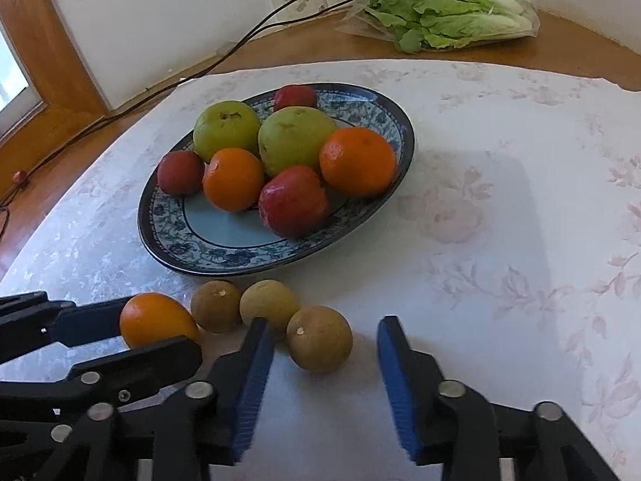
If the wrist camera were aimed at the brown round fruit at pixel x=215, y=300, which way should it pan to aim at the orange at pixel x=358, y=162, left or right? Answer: right
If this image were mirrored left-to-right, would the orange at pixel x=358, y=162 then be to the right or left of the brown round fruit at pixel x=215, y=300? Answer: left
